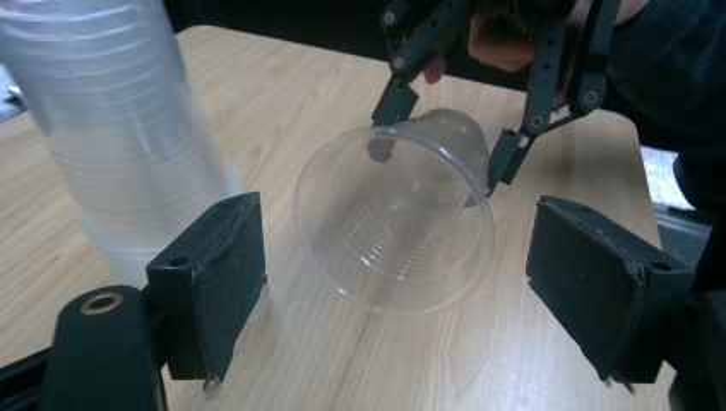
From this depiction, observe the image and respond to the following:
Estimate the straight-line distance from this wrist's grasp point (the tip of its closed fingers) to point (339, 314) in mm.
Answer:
140

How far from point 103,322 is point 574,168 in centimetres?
38.1

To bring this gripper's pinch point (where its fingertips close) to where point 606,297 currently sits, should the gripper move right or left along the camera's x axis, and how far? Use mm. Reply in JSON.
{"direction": "right", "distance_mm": 35}

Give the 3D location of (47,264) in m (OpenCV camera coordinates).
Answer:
(-0.219, 0.041, 0.256)

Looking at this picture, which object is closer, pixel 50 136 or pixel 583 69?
pixel 50 136

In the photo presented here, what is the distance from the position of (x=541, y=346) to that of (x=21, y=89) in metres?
0.274

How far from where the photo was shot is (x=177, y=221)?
0.155 meters

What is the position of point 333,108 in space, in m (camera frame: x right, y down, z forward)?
(-0.033, -0.106, 0.406)

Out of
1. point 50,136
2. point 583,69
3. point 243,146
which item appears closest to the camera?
point 50,136

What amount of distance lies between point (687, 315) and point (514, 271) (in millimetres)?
212

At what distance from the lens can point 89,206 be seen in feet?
0.480

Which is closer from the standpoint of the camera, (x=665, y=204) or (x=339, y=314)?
(x=339, y=314)

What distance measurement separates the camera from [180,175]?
0.148 metres

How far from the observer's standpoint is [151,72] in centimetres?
12.5

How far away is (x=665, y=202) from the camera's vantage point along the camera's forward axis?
42.62 inches

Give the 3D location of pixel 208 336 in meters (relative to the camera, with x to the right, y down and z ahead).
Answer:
(-0.030, 0.025, 0.071)

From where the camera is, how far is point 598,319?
7.0 cm

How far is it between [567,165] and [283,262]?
278 millimetres

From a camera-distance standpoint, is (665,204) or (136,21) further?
(665,204)

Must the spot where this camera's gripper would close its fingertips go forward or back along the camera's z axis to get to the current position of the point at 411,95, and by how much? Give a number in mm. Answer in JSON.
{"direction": "forward", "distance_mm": 72}

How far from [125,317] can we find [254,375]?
0.168 meters

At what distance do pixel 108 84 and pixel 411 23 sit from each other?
0.432 ft

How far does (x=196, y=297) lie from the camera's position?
0.068 meters

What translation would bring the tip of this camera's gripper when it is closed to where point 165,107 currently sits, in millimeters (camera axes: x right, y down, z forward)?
(-81, -43, 20)

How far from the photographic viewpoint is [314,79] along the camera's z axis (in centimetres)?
45.2

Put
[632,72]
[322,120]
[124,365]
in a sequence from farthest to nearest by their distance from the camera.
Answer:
[322,120] > [632,72] > [124,365]

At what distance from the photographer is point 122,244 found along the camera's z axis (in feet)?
0.508
